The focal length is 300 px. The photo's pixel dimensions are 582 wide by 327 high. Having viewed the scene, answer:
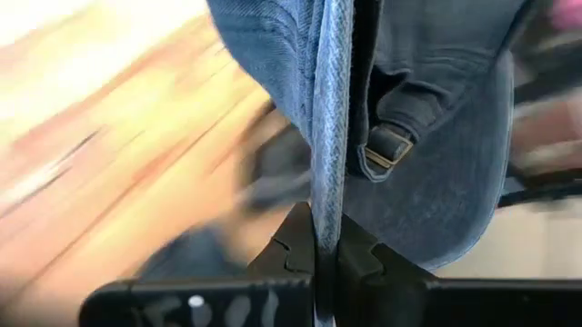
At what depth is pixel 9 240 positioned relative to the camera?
278mm

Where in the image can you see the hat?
(400, 136)

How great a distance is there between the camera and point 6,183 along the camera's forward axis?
0.959 feet

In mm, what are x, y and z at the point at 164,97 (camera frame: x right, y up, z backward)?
(-175, 94, -396)

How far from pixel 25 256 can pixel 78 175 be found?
0.089 meters

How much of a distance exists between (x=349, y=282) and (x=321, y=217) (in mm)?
19

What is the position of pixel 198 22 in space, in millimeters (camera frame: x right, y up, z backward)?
(-152, 232, -469)

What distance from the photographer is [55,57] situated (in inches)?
14.01

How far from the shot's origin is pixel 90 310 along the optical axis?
0.117 feet

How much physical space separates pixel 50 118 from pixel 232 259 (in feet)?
0.864

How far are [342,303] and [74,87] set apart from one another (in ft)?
1.356

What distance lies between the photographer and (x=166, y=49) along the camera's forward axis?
42.5cm

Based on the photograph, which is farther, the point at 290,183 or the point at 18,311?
the point at 290,183

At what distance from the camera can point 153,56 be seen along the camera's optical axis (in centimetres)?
41.2

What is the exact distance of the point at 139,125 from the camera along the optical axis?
1.214ft

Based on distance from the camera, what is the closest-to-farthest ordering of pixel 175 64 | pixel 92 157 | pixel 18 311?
pixel 18 311 → pixel 92 157 → pixel 175 64

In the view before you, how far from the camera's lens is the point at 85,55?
1.221 feet

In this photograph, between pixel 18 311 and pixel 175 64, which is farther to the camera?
pixel 175 64
